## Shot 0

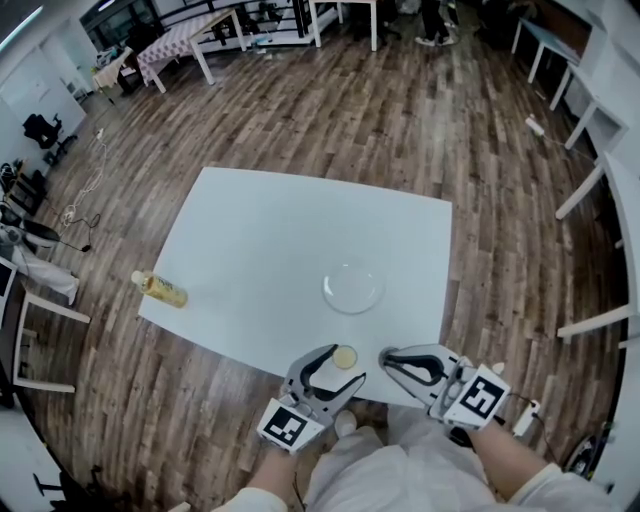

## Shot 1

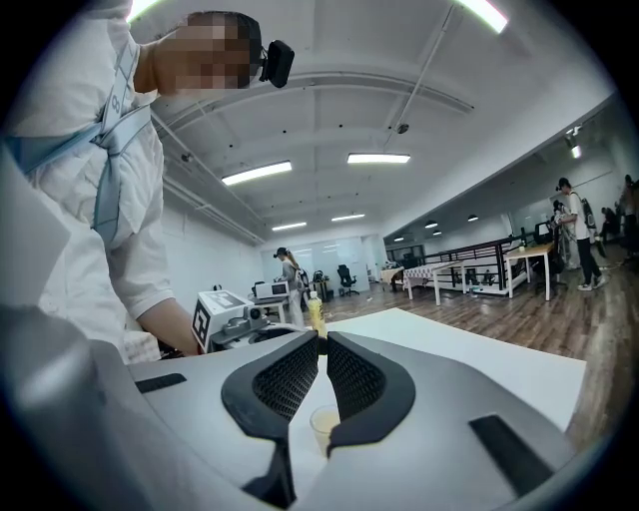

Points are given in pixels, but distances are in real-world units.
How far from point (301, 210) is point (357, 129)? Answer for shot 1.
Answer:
approximately 11.2 feet
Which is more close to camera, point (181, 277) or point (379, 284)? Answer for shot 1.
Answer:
point (181, 277)
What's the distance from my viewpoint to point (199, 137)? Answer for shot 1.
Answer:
approximately 5.8 feet
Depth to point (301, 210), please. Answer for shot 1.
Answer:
approximately 17.6 feet
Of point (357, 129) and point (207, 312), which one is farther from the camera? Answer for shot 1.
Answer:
point (357, 129)
